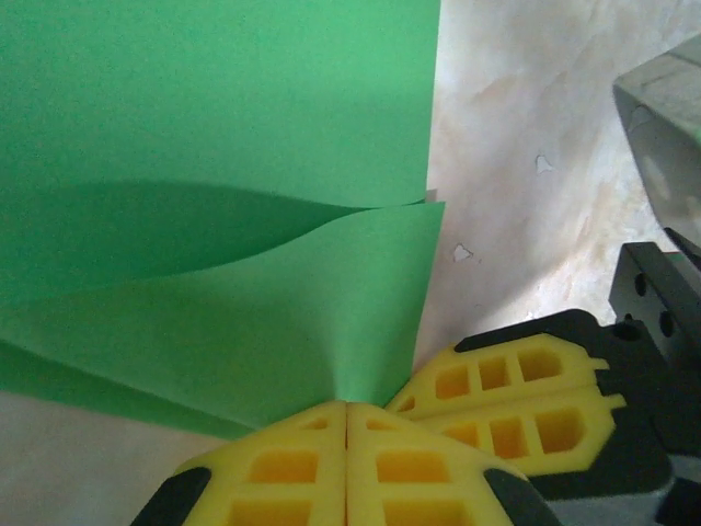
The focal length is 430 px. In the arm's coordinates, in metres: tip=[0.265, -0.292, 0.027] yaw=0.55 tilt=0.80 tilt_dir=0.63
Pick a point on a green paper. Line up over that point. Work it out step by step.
Green paper: pixel (302, 323)
Going straight down, the gripper lands at: (321, 406)
Error right in the picture ≈ -0.004 m
Error up in the picture ≈ 0.024 m
Picture right, in the arm's axes = (cos(yaw), sin(yaw)) = (cos(0.55), sin(0.55)) = (0.853, 0.523)
Picture up, in the arm's axes = (-sin(yaw), cos(yaw)) = (-0.523, 0.853)
Move = error right * picture right + error up * picture up = -0.004 * (0.853, 0.523) + 0.024 * (-0.523, 0.853) = (-0.016, 0.018) m
New position = tip + move = (0.265, -0.292) + (-0.016, 0.018) = (0.249, -0.274) m
Length of the move = sqrt((-0.016)^2 + 0.018^2) = 0.024 m
Lined up to begin with (within 0.02 m)? 0.024 >= 0.02, so no
